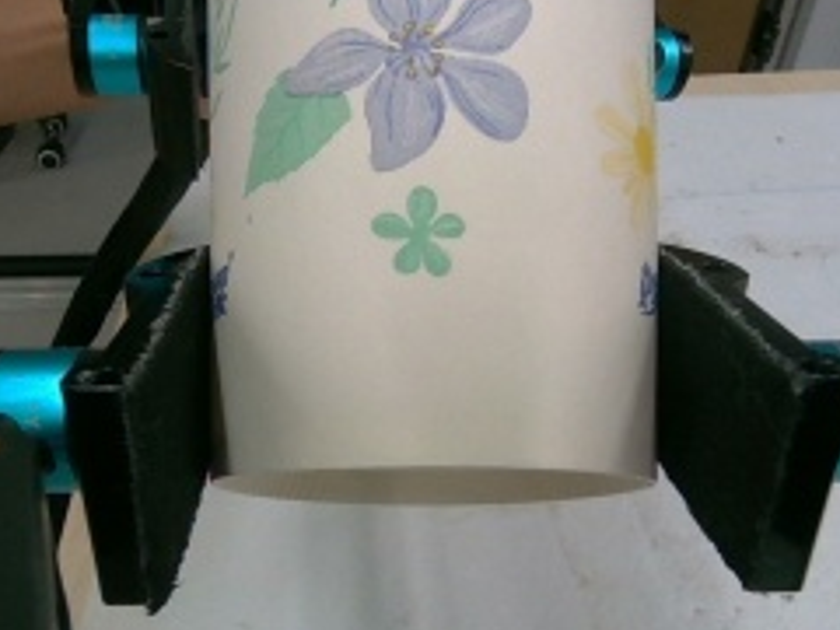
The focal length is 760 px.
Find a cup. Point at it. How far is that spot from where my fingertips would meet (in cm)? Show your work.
Where the fingertips would meet: pixel (427, 389), depth ≈ 11.2 cm
Cup: pixel (432, 103), depth ≈ 7.3 cm
Forward = object depth - fingertip depth = 7.3 - 11.2 = -3.9 cm
Right of the fingertips ≈ -0.3 cm
Down from the fingertips ≈ -3.0 cm
Total distance = √(forward² + right² + down²) = √((-3.9)² + (-0.3)² + (-3.0)²) = 4.9 cm
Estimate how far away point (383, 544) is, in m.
0.228
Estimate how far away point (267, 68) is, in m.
0.078
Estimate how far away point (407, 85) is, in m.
0.073
